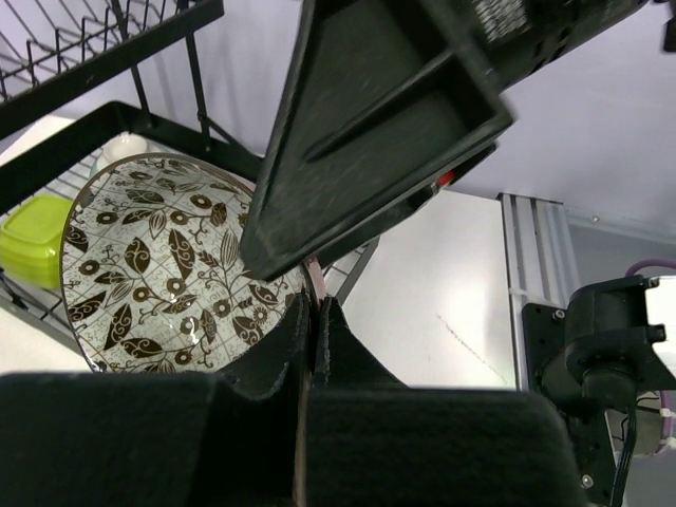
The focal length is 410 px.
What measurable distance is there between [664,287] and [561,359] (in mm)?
112

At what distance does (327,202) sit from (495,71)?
0.094m

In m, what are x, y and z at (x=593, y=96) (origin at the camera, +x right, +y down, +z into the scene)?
(0.296, -0.185, 0.472)

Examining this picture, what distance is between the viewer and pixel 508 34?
148mm

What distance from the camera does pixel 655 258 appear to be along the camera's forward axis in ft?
1.798

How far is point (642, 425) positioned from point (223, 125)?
61.3 centimetres

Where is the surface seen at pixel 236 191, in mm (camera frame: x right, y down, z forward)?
(-39, -25, 160)

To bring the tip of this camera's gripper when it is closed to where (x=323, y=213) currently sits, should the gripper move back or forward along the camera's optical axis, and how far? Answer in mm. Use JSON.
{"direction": "back", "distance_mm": 38}

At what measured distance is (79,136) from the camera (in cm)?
53.0

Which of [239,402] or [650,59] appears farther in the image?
[650,59]

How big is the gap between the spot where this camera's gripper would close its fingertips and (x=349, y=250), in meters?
0.070

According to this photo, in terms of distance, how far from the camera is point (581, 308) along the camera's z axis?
339mm

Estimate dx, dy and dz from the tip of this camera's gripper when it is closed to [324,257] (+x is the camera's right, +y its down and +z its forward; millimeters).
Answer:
(0, -17, 62)

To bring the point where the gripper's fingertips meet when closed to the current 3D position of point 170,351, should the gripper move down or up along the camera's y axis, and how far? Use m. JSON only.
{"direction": "down", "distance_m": 0.028}

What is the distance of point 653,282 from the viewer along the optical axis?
1.012ft

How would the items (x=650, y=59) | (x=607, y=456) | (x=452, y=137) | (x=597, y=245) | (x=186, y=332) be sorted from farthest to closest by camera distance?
(x=597, y=245)
(x=650, y=59)
(x=607, y=456)
(x=186, y=332)
(x=452, y=137)

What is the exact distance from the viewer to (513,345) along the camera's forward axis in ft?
1.490

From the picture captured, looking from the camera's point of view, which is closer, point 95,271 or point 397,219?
point 95,271

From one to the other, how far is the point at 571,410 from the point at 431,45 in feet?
1.291

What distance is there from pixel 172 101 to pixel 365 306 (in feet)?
1.302

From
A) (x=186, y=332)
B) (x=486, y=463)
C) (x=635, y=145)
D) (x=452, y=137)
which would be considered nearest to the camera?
(x=486, y=463)

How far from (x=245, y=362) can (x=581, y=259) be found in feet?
1.841

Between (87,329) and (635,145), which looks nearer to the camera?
(87,329)

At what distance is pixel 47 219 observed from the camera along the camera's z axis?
1.353 ft

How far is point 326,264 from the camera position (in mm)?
214

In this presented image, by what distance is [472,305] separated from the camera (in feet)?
1.572

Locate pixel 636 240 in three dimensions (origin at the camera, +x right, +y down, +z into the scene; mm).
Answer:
(414, -22, 564)
